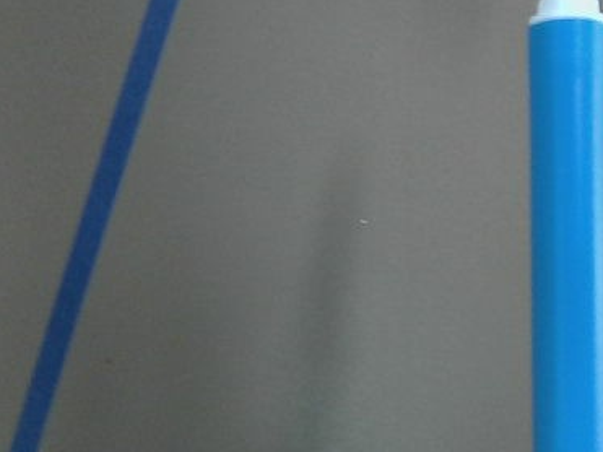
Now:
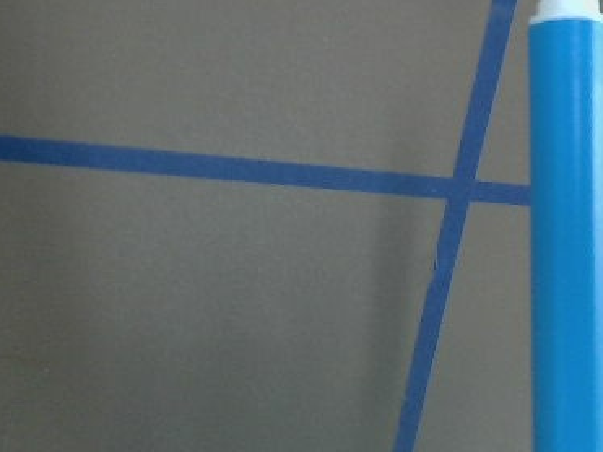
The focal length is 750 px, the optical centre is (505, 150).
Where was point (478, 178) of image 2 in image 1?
out of view
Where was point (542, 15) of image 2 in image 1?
moved
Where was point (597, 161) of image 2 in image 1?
moved
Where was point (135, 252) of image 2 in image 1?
out of view
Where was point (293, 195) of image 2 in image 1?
out of view
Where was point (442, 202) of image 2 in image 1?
out of view
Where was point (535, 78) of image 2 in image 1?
moved
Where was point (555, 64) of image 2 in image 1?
moved
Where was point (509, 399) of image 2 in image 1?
out of view
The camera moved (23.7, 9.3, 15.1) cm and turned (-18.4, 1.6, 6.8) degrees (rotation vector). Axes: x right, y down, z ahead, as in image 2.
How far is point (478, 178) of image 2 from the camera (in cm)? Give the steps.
Same point in image 1: out of view, so can't triangulate
Estimated depth ~ 32.5 cm
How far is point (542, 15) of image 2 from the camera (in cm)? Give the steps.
Same point in image 1: it moved, so can't triangulate
Estimated depth ~ 12.9 cm
